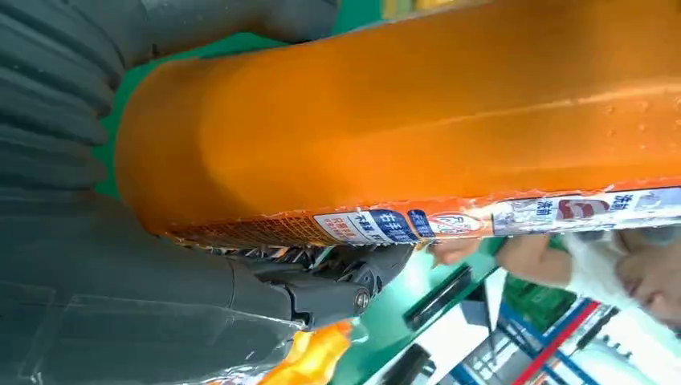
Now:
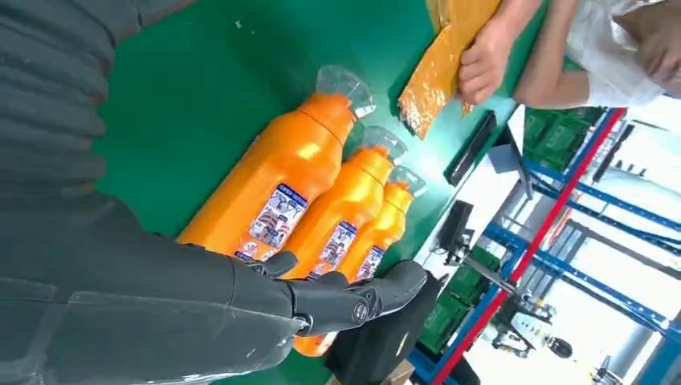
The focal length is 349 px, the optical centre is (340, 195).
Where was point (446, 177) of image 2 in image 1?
[406, 321]
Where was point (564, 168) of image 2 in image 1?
[548, 327]
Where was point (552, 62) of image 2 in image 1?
[538, 237]
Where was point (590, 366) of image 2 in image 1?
out of view
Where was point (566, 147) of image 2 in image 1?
[552, 308]
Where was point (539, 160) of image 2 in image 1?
[522, 312]
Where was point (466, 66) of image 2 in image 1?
hidden
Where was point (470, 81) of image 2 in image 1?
[444, 240]
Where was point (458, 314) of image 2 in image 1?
out of view
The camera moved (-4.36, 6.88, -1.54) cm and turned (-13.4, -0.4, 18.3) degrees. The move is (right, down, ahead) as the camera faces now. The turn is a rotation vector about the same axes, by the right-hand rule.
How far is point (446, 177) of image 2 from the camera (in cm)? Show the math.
Match in image 1: (406, 321)
Lens distortion: small
With the camera's turn undone = (406, 321) rotated by (13.4, 0.4, -18.3) degrees = (427, 210)
Shift in y = 210 - 177 = 33 px
Pixels from centre = 210 - 195 = 15 px
Depth = (focal length * move down - pixels from centre * move ahead) / shift = (349 * 6.88 - 15 * (-1.54)) / 33 = (2401.12 - (-23.1)) / 33 = 2424.22 / 33 = 73.5 cm
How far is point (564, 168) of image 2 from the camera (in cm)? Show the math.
Match in image 1: (548, 327)
Lens distortion: small
With the camera's turn undone = (548, 327) rotated by (13.4, 0.4, -18.3) degrees = (561, 173)
Shift in y = 173 - 168 = 5 px, too small to triangulate
Depth ~ 260.6 cm
